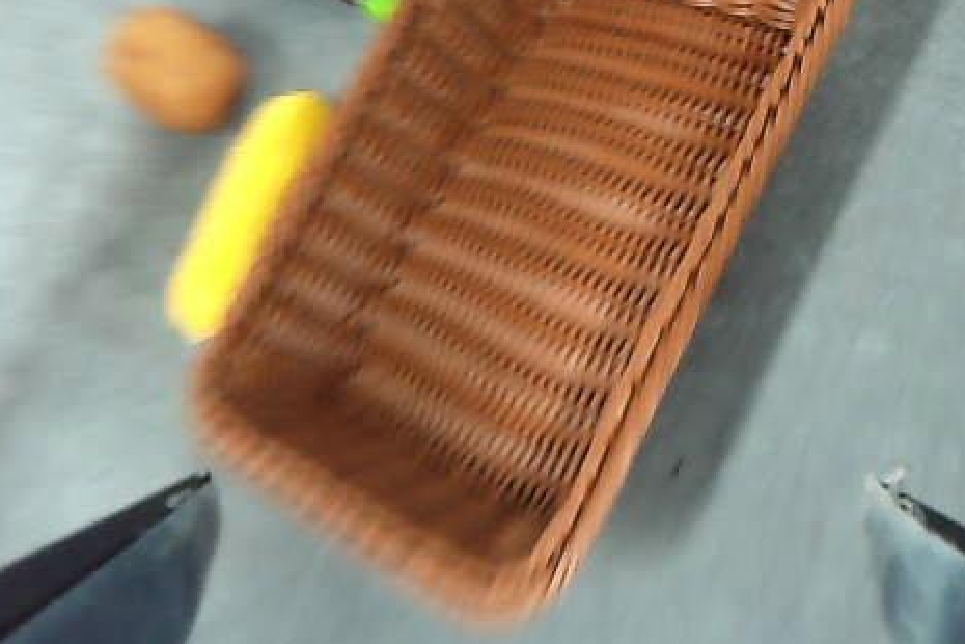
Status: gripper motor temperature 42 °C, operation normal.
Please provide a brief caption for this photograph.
Empty wicker basket on a grey surface
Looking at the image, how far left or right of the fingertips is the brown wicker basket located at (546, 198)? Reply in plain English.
Just about 0.6 cm to the left.
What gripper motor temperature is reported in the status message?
42 °C
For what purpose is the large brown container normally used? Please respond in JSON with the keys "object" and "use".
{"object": "wicker basket", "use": "holding and carrying items"}
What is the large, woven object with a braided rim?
A basket
